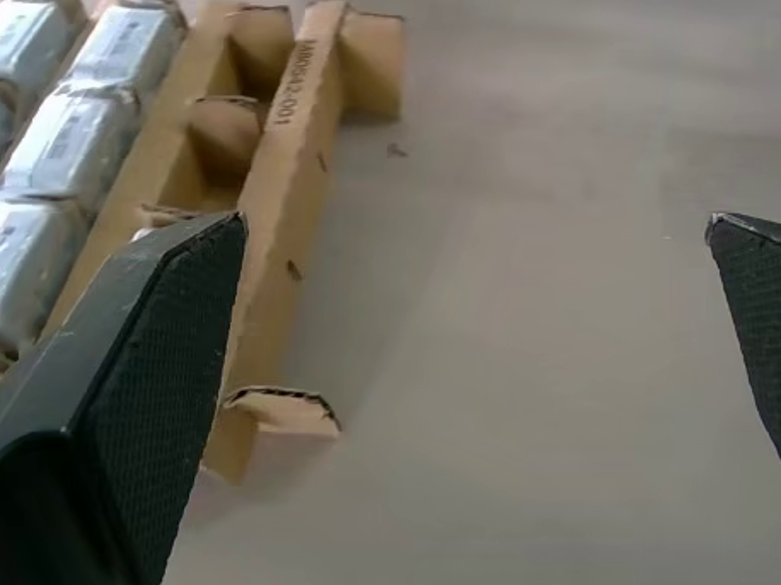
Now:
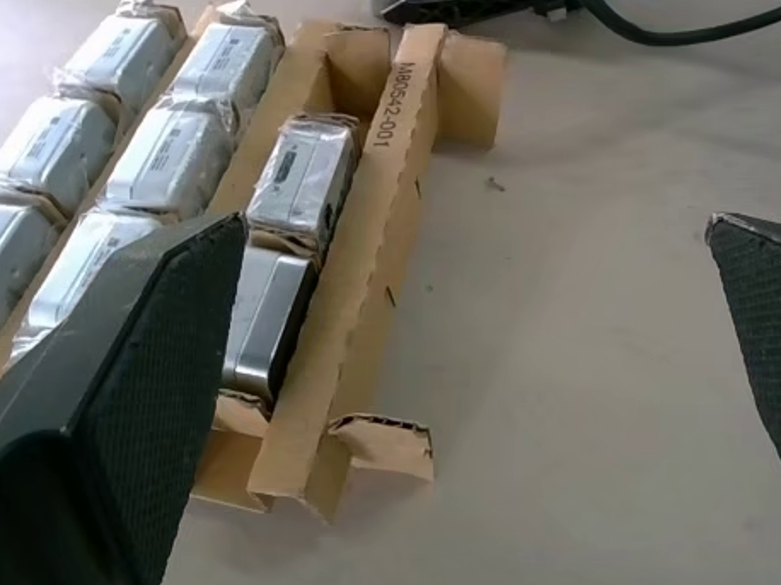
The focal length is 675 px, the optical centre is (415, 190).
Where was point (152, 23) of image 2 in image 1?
[49, 7]
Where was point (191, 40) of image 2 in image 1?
[91, 23]
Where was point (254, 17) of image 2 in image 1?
[154, 0]
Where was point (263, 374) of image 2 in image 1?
hidden
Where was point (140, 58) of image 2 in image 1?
[37, 44]
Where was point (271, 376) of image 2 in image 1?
hidden
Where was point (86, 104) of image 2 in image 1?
out of view
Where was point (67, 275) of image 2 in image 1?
out of view
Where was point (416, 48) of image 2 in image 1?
[318, 25]
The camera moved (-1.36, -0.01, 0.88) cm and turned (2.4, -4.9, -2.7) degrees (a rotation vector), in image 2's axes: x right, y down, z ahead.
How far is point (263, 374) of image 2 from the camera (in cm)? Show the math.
Same point in image 1: hidden, so can't triangulate
Depth by eye ~ 16.6 cm
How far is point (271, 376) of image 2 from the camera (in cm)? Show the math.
Same point in image 1: hidden, so can't triangulate
Depth by eye ~ 16.8 cm
